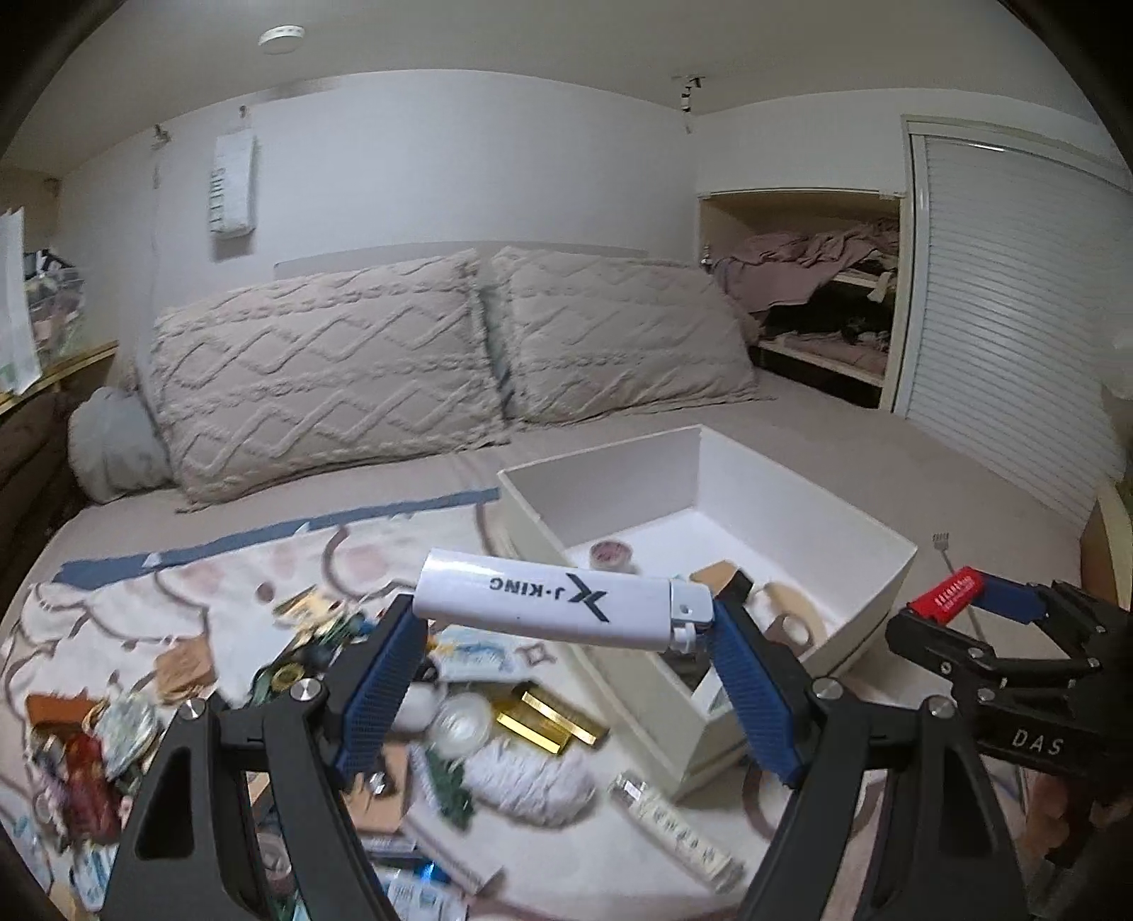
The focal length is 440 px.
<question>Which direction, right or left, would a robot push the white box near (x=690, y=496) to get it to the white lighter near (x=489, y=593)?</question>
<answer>left</answer>
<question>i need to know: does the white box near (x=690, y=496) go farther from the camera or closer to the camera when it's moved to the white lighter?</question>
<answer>closer</answer>
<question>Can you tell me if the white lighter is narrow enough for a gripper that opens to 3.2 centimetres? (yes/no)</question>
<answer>Yes.</answer>
